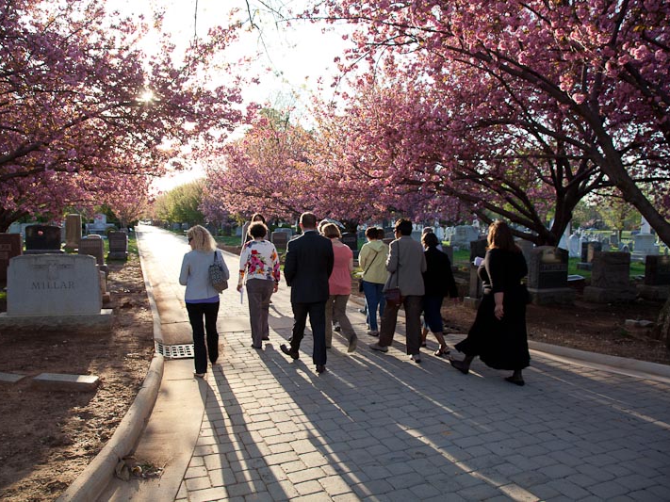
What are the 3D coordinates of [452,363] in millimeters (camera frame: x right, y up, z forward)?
(1525, -1455, 6613)

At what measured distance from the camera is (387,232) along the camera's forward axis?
3438cm

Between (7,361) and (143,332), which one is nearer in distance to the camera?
(7,361)

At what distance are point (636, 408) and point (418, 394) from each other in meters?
2.25

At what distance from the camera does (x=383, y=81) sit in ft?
59.5

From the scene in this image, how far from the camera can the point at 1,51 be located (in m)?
8.62

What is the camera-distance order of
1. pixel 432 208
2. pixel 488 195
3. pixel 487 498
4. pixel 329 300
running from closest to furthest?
pixel 487 498 < pixel 329 300 < pixel 488 195 < pixel 432 208

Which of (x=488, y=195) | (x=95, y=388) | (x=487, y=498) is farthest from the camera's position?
(x=488, y=195)

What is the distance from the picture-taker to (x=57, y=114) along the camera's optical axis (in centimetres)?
889

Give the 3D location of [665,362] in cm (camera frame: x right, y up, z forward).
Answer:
(459, -154, 717)

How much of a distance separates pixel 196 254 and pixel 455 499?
4061mm

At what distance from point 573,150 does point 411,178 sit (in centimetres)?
553

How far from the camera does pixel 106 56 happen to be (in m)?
9.08

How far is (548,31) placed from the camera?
8141mm

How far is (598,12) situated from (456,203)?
9.54m

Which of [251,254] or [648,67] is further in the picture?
[648,67]

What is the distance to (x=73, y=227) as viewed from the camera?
27285mm

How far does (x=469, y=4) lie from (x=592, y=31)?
1864 millimetres

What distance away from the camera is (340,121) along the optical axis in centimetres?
1770

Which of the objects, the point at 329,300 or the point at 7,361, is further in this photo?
the point at 329,300

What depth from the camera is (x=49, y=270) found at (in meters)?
8.10

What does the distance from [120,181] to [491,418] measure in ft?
42.2

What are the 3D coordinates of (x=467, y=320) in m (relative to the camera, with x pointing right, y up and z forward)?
(2.67, -1.40, 10.28)
